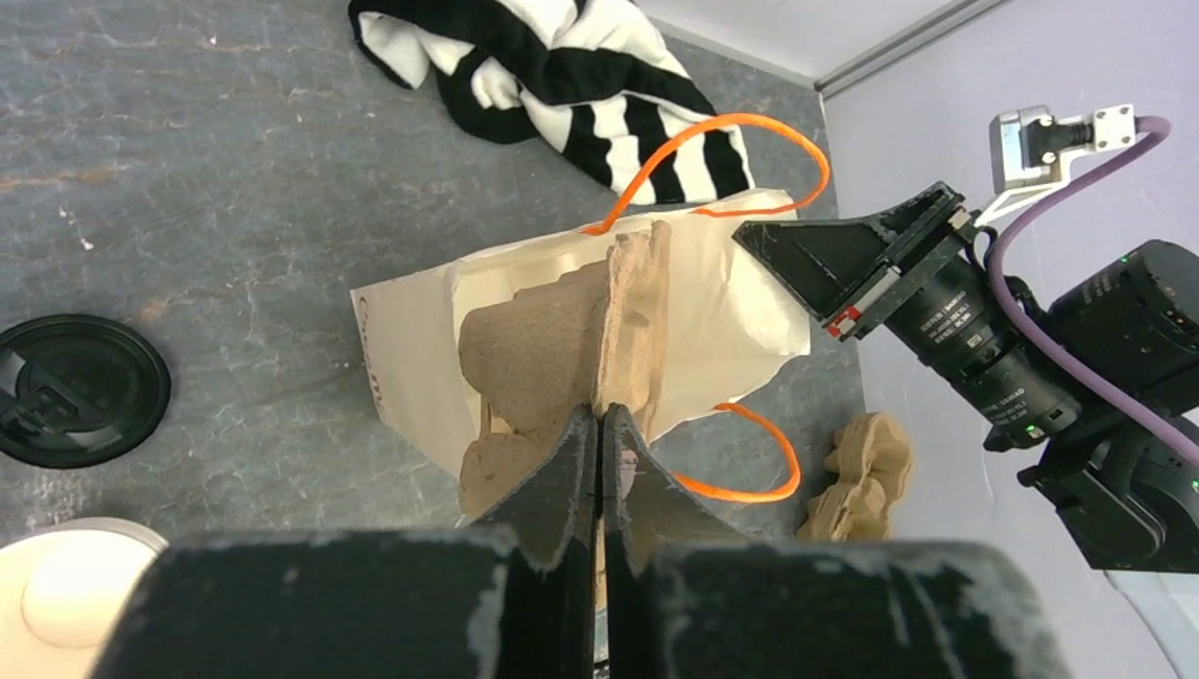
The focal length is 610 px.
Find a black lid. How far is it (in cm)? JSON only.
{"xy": [85, 378], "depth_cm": 38.3}
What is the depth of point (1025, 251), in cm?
75.2
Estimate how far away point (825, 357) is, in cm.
85.0
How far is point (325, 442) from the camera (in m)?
0.478
